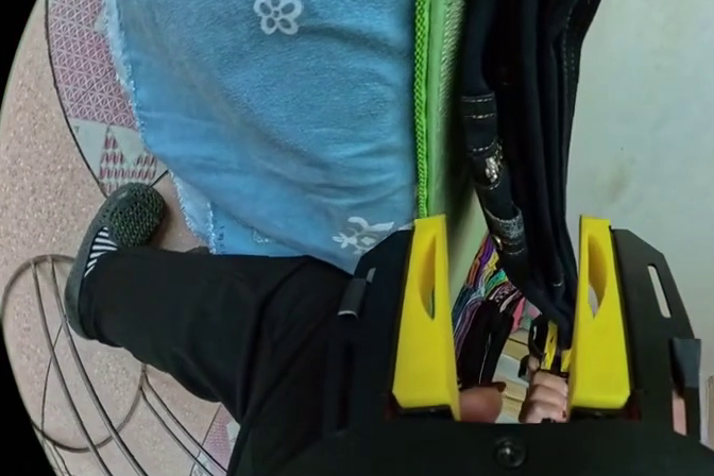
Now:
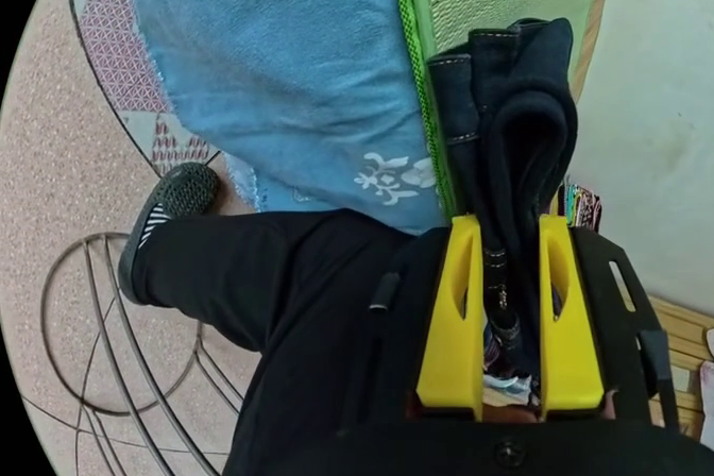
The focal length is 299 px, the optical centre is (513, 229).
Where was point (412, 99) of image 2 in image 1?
[409, 172]
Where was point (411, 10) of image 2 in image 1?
[424, 89]
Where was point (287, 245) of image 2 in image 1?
[256, 301]
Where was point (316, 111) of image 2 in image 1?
[305, 169]
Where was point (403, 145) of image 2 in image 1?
[391, 211]
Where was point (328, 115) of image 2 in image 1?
[318, 176]
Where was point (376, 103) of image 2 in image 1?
[371, 175]
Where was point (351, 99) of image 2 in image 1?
[345, 168]
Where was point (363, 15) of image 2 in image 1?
[371, 87]
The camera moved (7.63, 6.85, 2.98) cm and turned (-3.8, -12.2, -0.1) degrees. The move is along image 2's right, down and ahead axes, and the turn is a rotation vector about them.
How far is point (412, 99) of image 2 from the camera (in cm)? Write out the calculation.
In image 1: (409, 172)
Lens distortion: too large to triangulate
Depth: about 35.4 cm
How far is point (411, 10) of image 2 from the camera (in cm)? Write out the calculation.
In image 1: (424, 89)
Lens distortion: too large to triangulate
Depth: about 25.5 cm
